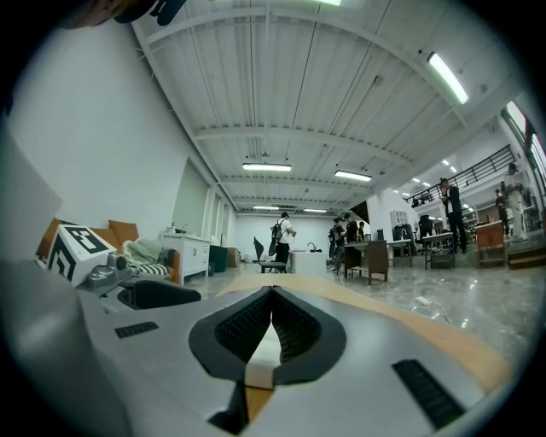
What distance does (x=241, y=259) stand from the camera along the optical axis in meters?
4.842

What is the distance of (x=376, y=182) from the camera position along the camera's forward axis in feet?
12.209

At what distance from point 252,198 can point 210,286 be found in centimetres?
369.6

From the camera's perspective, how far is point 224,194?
15.136 ft

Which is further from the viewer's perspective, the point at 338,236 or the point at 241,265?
the point at 241,265

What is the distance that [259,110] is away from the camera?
1.804m

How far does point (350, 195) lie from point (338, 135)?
9.856 ft

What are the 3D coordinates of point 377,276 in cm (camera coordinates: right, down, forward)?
(217.3, 113.5, 213.5)

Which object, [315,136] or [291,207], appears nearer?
[315,136]

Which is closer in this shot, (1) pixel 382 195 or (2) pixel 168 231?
(2) pixel 168 231

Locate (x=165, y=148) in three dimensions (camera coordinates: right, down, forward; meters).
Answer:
(-1.773, -1.223, 1.569)

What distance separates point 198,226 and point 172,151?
2019 millimetres

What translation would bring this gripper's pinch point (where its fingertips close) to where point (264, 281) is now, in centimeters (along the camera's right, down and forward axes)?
(-3.8, 26.9, 56.4)

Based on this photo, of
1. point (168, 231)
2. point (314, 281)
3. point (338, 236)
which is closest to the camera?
point (314, 281)

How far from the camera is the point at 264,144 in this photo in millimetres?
2448

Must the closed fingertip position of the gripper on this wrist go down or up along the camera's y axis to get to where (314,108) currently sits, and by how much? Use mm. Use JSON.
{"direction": "up", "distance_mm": 1982}

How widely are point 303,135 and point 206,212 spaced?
326.3 centimetres

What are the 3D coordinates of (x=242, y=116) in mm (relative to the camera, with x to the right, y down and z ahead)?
(-550, -1917, 1911)

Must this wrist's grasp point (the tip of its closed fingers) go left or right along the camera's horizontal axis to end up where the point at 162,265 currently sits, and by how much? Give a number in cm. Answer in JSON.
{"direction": "left", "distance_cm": 120.6}

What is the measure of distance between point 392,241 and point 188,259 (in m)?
5.177

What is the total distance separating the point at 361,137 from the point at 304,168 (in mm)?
1671

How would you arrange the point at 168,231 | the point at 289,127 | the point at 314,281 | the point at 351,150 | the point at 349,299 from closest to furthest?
1. the point at 349,299
2. the point at 314,281
3. the point at 168,231
4. the point at 289,127
5. the point at 351,150

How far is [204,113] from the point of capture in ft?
5.699

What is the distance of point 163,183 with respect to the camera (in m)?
1.681

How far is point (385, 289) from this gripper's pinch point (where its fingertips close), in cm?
220.9

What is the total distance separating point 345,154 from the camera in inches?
106.34

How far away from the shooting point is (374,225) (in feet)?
12.900
